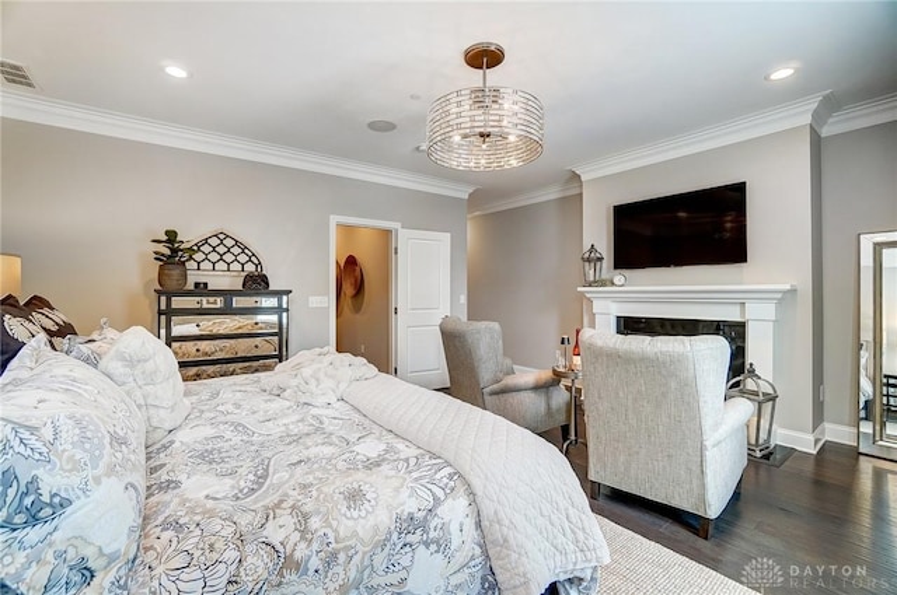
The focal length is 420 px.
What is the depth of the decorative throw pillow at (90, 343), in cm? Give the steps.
Edge pixels: (105, 318), (77, 359)
Real span ≈ 19.7 cm
Span in the image = sqrt((105 - 77)^2 + (359 - 318)^2) = 50 px
Distance from the camera = focal length * real span / span in the image = 420 * 19.7 / 50 = 165.5 cm
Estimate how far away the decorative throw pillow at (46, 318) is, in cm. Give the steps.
Edge pixels: (29, 297), (67, 339)
Real span ≈ 27.0 cm
Span in the image = sqrt((67 - 29)^2 + (339 - 297)^2) = 57 px
Distance from the camera = focal length * real span / span in the image = 420 * 27.0 / 57 = 198.9 cm
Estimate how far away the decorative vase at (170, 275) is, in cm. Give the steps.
Edge pixels: (157, 276), (187, 276)
Real span ≈ 25.3 cm
Span in the image = 187 - 157 = 30 px
Distance from the camera = focal length * real span / span in the image = 420 * 25.3 / 30 = 354.2 cm
